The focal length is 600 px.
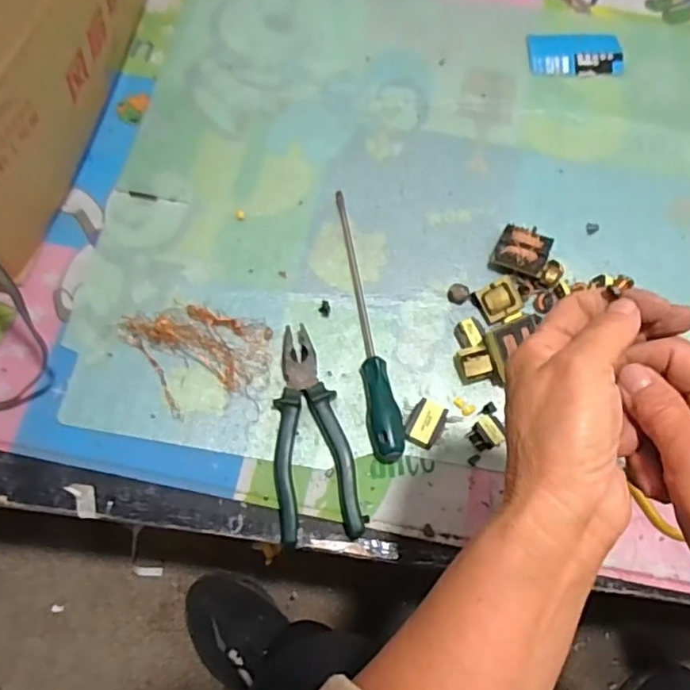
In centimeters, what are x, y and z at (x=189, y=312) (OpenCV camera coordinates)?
(-15.0, -3.1, 58.6)

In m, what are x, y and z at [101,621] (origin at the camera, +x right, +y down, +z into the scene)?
(-0.311, 0.353, 0.753)

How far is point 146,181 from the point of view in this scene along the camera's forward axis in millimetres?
653

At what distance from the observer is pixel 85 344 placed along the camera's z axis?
0.573 meters

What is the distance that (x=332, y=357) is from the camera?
1.898 ft

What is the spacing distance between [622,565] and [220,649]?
465 mm

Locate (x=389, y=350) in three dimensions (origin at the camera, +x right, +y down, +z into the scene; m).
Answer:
(0.043, 0.006, 0.579)

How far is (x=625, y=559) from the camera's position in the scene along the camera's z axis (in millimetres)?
510

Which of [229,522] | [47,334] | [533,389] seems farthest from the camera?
[47,334]

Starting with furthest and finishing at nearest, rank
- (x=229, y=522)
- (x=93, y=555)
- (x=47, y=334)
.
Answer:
(x=93, y=555), (x=47, y=334), (x=229, y=522)

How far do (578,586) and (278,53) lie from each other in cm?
66.8

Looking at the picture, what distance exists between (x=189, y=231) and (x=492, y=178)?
0.328 metres

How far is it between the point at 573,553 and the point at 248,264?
45.3 cm

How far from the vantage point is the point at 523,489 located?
248 mm

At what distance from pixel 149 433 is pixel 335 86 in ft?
1.435

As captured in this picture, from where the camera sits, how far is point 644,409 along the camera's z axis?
0.931 feet

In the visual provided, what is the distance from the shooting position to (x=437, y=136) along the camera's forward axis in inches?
26.61

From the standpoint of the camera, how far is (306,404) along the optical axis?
0.555m

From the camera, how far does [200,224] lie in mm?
634

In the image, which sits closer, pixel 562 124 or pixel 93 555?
pixel 562 124

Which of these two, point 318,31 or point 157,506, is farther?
point 318,31

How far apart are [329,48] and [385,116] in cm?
11.5
